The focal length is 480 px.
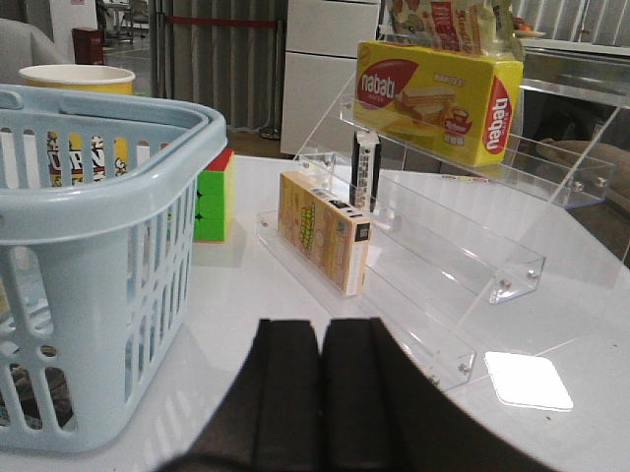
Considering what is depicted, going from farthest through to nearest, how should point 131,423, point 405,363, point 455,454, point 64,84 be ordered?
point 64,84 → point 131,423 → point 405,363 → point 455,454

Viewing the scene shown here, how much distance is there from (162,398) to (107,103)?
0.233m

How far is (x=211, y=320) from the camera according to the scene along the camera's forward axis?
43.9cm

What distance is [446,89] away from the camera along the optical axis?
1.459ft

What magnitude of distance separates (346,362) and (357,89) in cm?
50.1

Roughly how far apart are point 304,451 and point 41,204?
169mm

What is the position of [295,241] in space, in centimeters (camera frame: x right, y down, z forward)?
(-1.9, 1.9, 55.4)

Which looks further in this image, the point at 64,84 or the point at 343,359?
the point at 64,84

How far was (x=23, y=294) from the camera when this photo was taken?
9.36 inches

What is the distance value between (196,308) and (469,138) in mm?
293

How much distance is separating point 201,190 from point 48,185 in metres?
0.166

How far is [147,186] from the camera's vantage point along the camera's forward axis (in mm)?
226

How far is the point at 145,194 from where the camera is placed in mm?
225

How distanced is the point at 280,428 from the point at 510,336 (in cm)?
42.4

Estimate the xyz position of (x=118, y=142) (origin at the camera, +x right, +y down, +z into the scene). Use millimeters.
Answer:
(-163, -70, 411)

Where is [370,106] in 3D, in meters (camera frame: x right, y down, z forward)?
(0.066, -0.132, 0.544)

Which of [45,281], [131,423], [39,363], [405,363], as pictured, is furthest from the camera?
[131,423]

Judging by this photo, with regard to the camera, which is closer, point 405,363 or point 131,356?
point 405,363

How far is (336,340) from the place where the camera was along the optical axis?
103 mm

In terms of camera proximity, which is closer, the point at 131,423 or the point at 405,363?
the point at 405,363

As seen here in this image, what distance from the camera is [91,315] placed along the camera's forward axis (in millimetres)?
248

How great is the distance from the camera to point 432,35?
0.506m

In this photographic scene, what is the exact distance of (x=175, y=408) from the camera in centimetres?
34.2
